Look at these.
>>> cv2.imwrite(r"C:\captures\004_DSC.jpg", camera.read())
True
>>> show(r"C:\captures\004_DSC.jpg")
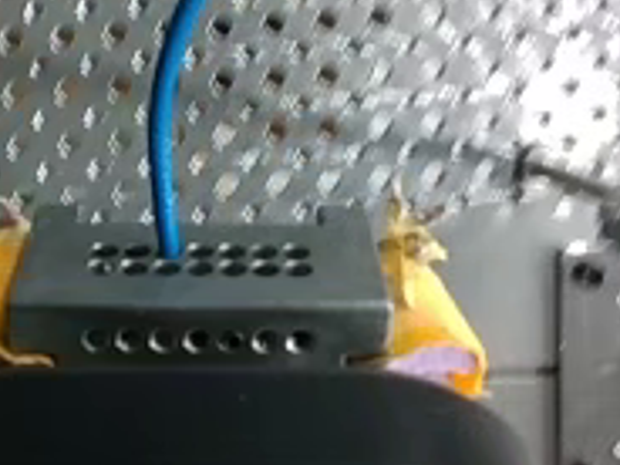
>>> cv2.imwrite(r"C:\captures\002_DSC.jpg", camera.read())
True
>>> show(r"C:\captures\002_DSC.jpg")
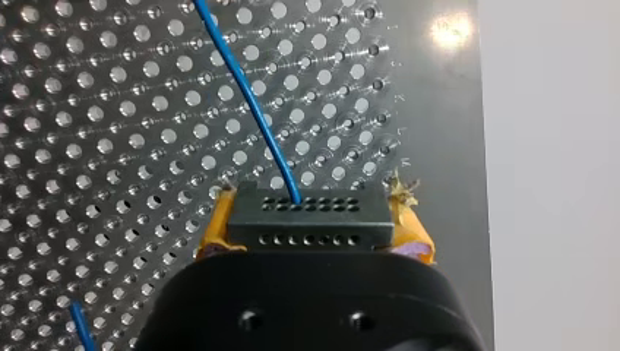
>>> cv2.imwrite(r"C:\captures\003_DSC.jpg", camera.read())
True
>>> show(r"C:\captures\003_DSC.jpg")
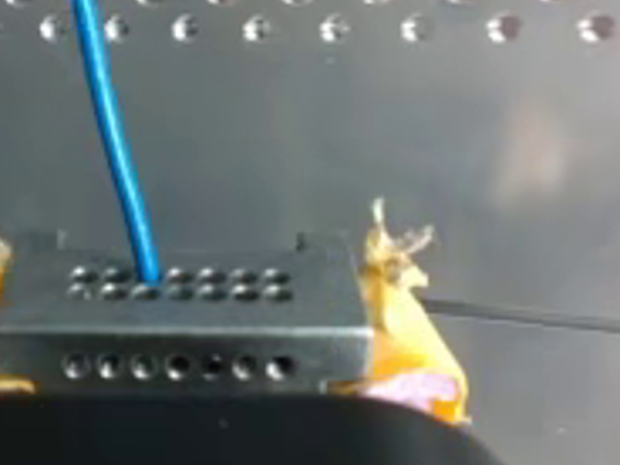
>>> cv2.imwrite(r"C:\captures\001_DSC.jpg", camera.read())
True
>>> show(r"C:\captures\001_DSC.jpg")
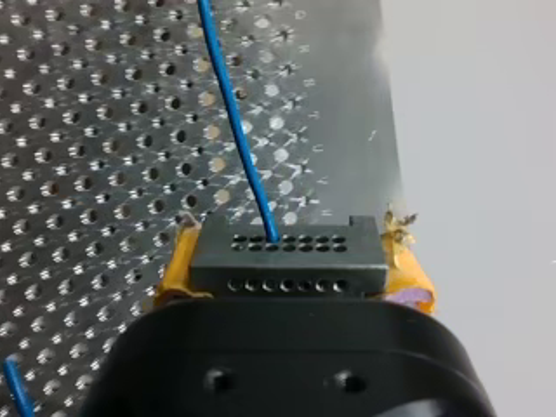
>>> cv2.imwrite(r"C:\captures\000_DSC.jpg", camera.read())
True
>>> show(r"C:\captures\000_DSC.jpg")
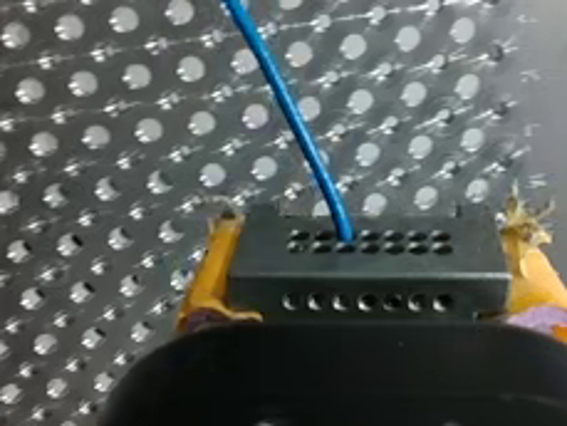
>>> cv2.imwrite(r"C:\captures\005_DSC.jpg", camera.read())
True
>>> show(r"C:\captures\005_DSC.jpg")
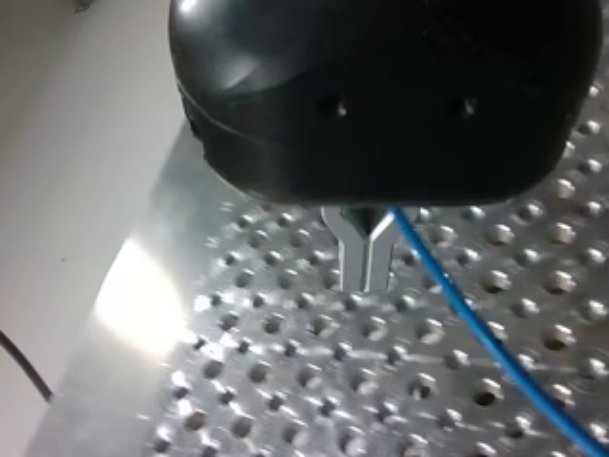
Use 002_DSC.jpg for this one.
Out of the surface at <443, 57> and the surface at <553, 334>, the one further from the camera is the surface at <553, 334>.
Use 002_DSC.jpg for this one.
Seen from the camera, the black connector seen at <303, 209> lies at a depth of 12.0 cm.
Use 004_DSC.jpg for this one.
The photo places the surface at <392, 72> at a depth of 38.7 cm.
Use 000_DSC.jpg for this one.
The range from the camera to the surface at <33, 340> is 31.6 cm.
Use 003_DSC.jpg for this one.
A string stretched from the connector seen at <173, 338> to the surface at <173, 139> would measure 16.8 cm.
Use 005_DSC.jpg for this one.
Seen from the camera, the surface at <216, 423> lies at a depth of 20.7 cm.
